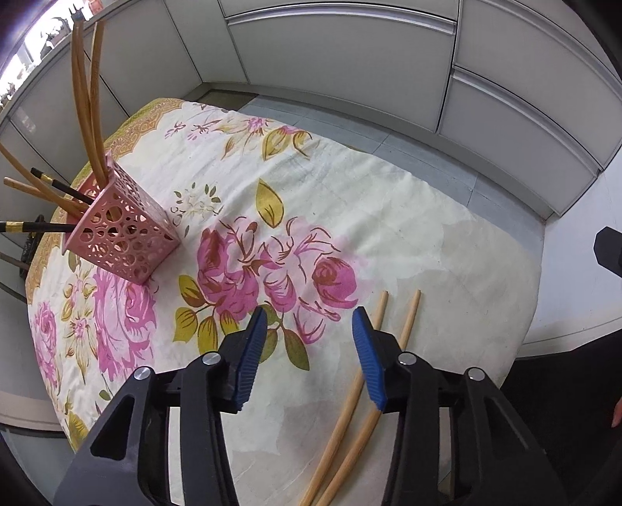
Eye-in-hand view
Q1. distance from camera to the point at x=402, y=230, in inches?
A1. 6.9

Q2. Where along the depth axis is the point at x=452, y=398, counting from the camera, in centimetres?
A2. 6.1

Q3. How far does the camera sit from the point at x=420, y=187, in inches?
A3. 7.4

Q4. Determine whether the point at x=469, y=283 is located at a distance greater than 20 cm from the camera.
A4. No

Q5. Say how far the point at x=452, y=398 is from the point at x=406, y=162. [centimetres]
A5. 65.4

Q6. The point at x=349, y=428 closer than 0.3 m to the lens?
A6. Yes

